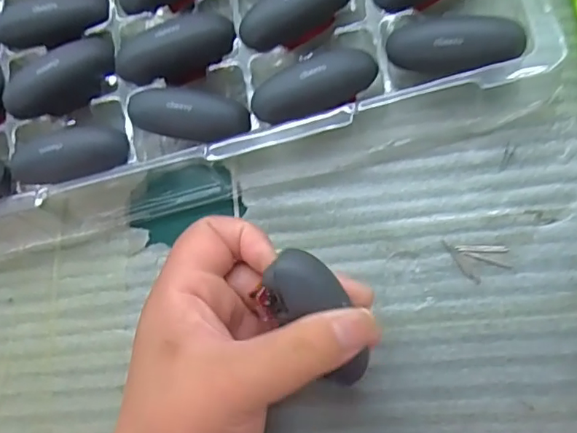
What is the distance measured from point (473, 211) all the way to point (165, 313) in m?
0.163

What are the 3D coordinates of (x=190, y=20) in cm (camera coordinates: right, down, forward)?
(-5.2, -10.5, 29.0)

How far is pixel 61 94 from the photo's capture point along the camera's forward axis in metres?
0.321

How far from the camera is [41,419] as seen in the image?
1.037ft

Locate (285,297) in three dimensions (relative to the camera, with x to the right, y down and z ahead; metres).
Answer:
(-0.001, 0.033, 0.220)

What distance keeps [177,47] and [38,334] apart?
185 millimetres

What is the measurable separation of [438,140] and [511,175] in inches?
1.69

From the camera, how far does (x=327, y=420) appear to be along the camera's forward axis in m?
0.271

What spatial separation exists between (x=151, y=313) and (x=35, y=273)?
0.474ft

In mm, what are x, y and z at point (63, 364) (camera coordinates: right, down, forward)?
(-129, 85, 318)

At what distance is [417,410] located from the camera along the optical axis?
26.6 cm

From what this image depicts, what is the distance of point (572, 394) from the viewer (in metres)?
0.247

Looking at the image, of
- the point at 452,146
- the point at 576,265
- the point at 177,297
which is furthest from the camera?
the point at 452,146

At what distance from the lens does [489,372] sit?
10.21 inches

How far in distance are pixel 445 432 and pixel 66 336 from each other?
0.715 feet

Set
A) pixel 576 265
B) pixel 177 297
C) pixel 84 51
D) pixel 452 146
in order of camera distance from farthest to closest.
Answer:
1. pixel 84 51
2. pixel 452 146
3. pixel 576 265
4. pixel 177 297

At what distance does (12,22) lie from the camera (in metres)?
0.311

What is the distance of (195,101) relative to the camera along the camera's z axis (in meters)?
0.280

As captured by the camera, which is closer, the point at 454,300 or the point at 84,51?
the point at 454,300

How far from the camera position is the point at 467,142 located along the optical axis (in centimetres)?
28.4

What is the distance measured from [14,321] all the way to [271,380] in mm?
206

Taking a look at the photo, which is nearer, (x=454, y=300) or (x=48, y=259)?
(x=454, y=300)

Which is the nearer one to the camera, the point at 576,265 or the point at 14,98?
the point at 576,265
